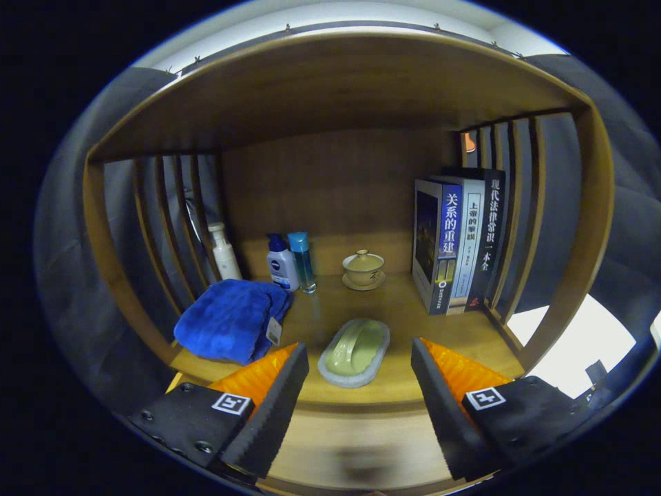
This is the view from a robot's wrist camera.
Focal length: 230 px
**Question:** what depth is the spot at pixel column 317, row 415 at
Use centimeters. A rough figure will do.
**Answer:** It's 20 cm away.

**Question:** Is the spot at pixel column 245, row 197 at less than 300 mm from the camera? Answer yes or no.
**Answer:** No.

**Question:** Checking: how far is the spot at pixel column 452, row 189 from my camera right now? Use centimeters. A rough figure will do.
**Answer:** 27 cm, roughly.

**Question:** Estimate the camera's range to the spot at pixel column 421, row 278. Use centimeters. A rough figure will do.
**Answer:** Maybe 42 cm.

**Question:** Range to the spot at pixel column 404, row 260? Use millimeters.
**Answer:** Depth: 519 mm.

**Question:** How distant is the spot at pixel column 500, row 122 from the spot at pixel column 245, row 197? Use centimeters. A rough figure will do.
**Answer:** That's roughly 55 cm.

